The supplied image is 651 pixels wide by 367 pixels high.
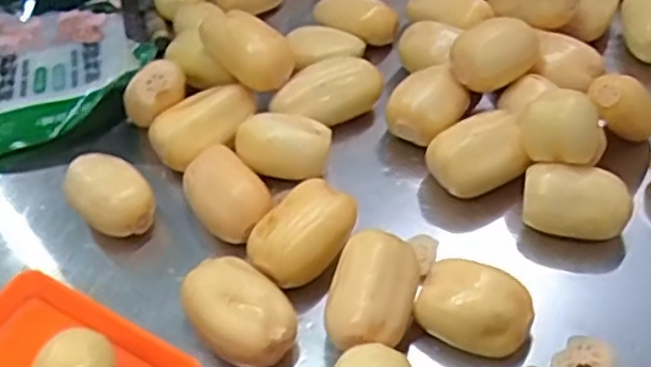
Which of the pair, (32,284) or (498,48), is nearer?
(32,284)

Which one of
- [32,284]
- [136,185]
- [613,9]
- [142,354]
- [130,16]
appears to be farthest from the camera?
[130,16]

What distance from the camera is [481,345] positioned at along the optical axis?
2.013ft

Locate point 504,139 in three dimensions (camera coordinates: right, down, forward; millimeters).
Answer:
(179, -44, 702)

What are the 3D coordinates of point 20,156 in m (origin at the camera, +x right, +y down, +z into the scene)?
(-0.351, -0.031, 0.812)

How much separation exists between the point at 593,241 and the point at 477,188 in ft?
0.406

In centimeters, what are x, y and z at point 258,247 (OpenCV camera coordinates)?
(-6.4, 6.0, 66.6)

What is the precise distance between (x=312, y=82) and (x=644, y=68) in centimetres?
40.6

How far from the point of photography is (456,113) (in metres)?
0.760

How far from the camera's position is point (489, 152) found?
2.279 feet

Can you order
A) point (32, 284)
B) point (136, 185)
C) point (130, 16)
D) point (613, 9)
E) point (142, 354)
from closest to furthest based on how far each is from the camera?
1. point (142, 354)
2. point (32, 284)
3. point (136, 185)
4. point (613, 9)
5. point (130, 16)

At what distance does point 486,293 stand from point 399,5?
49.6 centimetres

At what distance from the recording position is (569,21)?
2.693 ft

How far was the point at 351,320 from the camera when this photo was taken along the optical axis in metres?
0.592

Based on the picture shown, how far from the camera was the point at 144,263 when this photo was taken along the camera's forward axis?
0.740 metres

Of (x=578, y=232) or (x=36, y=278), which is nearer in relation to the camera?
(x=36, y=278)

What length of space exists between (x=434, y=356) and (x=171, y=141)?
356 millimetres

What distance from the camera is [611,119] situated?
726mm

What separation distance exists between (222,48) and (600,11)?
0.454m

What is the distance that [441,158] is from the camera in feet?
2.314

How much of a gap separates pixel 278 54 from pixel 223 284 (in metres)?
0.282

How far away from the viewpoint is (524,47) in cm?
76.4

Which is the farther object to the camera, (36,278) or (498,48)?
(498,48)
